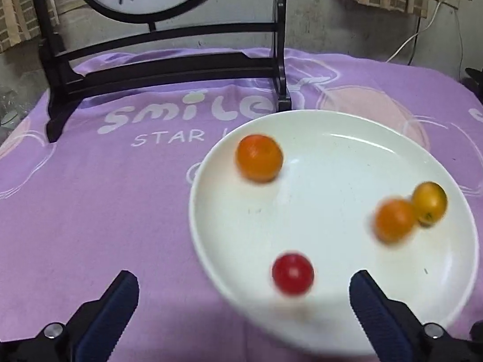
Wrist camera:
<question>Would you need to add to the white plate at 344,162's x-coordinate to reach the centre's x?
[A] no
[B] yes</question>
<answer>[A] no</answer>
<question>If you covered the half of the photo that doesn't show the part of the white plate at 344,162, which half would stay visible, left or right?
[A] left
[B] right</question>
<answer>[B] right</answer>
